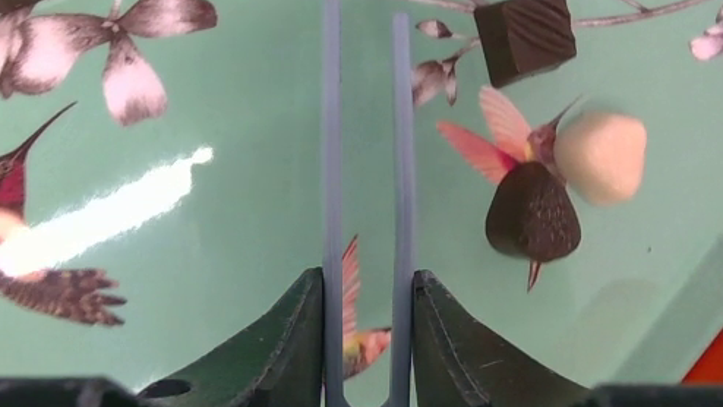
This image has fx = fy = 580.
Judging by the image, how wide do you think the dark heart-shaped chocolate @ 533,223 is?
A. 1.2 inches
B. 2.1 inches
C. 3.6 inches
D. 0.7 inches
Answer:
A
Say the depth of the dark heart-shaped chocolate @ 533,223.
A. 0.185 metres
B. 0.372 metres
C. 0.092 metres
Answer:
A
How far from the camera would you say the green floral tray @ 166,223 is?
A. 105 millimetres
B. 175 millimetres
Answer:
B
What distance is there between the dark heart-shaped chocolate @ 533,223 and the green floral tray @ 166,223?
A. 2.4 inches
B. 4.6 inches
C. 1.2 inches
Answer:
B
